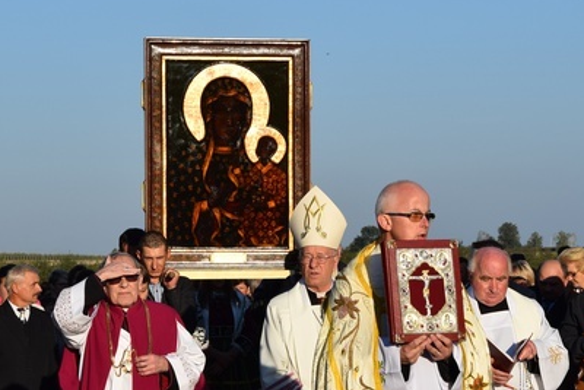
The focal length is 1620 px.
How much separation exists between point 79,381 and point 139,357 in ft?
1.09

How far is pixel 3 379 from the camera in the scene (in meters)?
11.4

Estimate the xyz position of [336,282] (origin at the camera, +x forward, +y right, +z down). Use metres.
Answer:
(7.28, 0.20, 0.39)

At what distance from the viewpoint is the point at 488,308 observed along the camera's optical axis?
815 cm

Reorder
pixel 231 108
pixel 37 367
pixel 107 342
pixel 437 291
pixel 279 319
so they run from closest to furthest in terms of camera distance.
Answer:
1. pixel 437 291
2. pixel 107 342
3. pixel 279 319
4. pixel 37 367
5. pixel 231 108

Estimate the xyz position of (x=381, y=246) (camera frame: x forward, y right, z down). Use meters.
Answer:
(7.07, 0.39, 0.22)

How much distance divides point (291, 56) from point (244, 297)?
2.53m

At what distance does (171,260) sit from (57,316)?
667cm

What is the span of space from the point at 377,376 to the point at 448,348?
1.42 ft

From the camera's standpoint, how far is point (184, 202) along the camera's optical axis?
1500cm

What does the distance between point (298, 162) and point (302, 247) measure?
5.11m

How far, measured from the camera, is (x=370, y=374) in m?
7.06

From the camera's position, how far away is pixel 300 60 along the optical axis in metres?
15.0

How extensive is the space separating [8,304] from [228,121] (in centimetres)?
395

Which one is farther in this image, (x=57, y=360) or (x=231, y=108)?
(x=231, y=108)

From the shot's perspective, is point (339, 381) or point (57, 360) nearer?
point (339, 381)

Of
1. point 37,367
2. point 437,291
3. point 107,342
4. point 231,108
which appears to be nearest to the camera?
point 437,291

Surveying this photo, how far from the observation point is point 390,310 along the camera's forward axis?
6731 mm

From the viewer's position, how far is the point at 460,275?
6.84 m

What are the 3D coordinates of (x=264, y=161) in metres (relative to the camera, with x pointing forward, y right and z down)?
(15.03, -0.25, -0.31)

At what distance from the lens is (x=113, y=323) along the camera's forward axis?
26.4 ft

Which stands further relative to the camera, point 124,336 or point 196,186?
point 196,186

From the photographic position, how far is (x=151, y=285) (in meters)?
12.4
